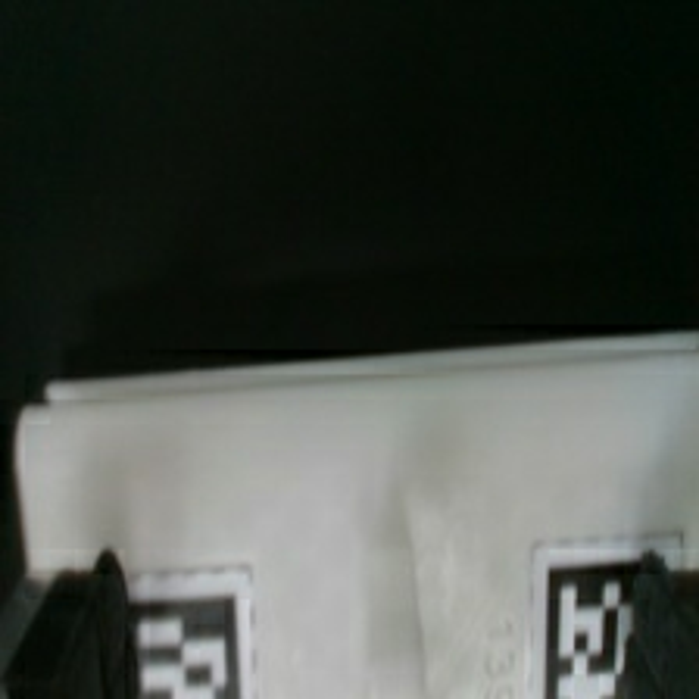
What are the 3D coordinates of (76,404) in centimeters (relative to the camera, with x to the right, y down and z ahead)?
(-4.7, 0.6, 8.4)

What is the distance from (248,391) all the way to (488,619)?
4.7 cm

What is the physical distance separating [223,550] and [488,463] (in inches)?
1.81

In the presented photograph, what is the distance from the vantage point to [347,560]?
3.35 inches

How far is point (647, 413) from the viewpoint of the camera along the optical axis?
0.081m

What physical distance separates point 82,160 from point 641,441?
0.100 meters

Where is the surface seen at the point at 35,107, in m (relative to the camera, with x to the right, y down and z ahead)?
(-0.056, -0.023, 0.087)

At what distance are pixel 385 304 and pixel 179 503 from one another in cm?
4.1

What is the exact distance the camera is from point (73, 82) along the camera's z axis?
0.087 metres

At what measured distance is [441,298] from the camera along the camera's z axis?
0.299ft

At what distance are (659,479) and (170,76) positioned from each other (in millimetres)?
92

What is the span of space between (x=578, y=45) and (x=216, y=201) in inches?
2.56

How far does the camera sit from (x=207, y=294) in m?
0.092

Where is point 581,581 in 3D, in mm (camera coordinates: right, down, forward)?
(39, 23, 85)

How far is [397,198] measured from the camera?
0.291 ft

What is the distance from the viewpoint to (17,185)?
0.292ft

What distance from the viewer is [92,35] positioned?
0.281 feet

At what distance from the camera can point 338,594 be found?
0.282 feet
